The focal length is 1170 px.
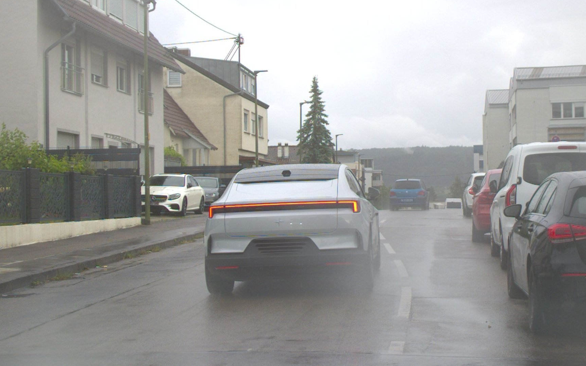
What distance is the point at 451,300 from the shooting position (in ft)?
43.0

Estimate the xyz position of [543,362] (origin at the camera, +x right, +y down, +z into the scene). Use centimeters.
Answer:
(208, 148, 967)

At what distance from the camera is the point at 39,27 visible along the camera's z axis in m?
34.4

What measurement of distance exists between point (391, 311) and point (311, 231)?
1261mm

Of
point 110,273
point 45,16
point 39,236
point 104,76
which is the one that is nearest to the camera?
point 110,273

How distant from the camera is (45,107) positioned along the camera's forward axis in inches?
1353

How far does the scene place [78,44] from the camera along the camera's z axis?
123 ft

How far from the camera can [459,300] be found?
1307 centimetres

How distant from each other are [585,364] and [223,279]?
4.52 metres

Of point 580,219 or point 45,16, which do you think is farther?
point 45,16

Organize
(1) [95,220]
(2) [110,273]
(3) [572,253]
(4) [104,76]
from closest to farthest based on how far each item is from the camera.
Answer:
(3) [572,253] < (2) [110,273] < (1) [95,220] < (4) [104,76]

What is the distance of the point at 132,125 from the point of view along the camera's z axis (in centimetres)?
4324

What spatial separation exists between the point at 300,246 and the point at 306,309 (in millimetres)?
695

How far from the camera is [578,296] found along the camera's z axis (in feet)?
31.3

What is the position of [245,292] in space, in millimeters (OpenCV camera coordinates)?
(-525, 1191, 12739)

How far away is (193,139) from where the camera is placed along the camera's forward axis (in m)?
64.0

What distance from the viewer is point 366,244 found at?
12.9 meters

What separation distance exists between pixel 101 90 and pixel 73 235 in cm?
1503

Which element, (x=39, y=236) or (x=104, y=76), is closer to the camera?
(x=39, y=236)

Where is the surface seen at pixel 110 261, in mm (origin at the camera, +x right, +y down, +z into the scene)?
(-3175, 1367, 20317)

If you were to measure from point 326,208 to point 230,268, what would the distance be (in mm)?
1239

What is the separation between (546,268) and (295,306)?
3499mm

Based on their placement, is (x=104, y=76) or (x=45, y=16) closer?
(x=45, y=16)
